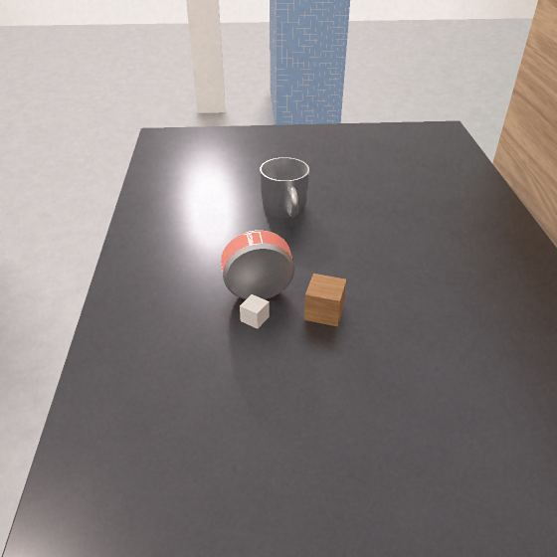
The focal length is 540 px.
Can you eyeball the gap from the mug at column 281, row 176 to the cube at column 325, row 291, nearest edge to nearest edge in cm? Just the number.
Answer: 14.8
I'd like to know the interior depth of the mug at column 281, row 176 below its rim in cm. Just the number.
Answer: 5.5
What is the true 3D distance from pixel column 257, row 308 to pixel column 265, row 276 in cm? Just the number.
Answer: 4.3
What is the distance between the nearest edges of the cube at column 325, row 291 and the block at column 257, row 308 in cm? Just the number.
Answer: 4.2
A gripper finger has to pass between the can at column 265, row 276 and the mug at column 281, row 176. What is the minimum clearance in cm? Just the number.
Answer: 11.4
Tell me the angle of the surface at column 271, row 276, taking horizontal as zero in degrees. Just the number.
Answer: 90
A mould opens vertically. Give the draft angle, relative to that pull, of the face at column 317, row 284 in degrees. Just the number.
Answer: 90
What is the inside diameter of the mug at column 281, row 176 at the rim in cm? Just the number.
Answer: 6.8
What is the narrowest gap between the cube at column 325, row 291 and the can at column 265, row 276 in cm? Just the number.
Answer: 2.2
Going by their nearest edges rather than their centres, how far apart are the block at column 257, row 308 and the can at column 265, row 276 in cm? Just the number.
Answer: 1.0
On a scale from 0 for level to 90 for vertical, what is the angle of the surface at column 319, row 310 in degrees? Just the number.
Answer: 90
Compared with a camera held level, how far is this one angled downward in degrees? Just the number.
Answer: 40
